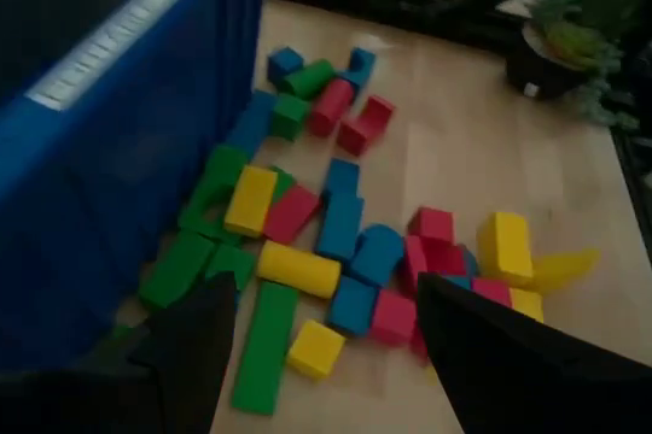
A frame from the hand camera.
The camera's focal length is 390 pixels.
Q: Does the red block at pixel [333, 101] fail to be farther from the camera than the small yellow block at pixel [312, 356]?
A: no
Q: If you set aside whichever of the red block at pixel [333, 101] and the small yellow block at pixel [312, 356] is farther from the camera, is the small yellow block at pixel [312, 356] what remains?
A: yes
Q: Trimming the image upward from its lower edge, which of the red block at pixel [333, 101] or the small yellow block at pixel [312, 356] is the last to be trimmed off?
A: the red block
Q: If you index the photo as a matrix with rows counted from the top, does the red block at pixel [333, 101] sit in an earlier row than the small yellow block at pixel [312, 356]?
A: yes
